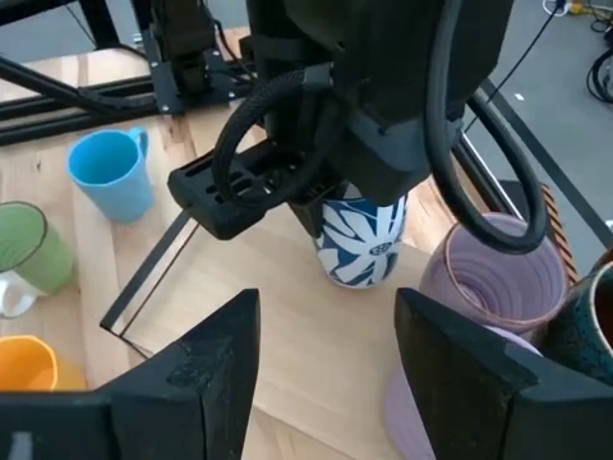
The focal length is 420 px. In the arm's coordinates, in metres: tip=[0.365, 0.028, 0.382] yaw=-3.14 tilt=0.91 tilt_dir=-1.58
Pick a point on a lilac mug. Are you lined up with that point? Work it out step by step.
Lilac mug: pixel (502, 288)
Spot straight below the gripper: (299, 424)
Error right in the image ≈ 0.166 m
Error up in the image ≈ 0.099 m
Image right, in the arm's axes = (cos(yaw), sin(yaw)) = (cos(-3.14), sin(-3.14)) = (-1.000, -0.002)
Image up, in the arm's axes = (-sin(yaw), cos(yaw)) = (0.002, -1.000)
Move = error right × image right + error up × image up = 0.166 × (-1.000, -0.002) + 0.099 × (0.002, -1.000) = (-0.166, -0.099) m
Target = tip + move = (0.365, 0.028) + (-0.166, -0.099) = (0.199, -0.071) m
Distance to move = √((-0.166)² + (-0.099)²) = 0.193 m
Lined up (within 0.02 m)? 0.193 ≥ 0.02, so no
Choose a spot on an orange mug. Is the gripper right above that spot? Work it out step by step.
Orange mug: pixel (17, 364)
Spot straight below the gripper: (299, 424)
Error right in the image ≈ -0.284 m
Error up in the image ≈ 0.062 m
Image right, in the arm's axes = (cos(yaw), sin(yaw)) = (cos(-3.14), sin(-3.14)) = (-1.000, -0.002)
Image up, in the arm's axes = (-sin(yaw), cos(yaw)) = (0.002, -1.000)
Move = error right × image right + error up × image up = -0.284 × (-1.000, -0.002) + 0.062 × (0.002, -1.000) = (0.284, -0.061) m
Target = tip + move = (0.365, 0.028) + (0.284, -0.061) = (0.649, -0.033) m
Distance to move = √(0.284² + (-0.061)²) = 0.290 m
Lined up (within 0.02 m)? 0.290 ≥ 0.02, so no
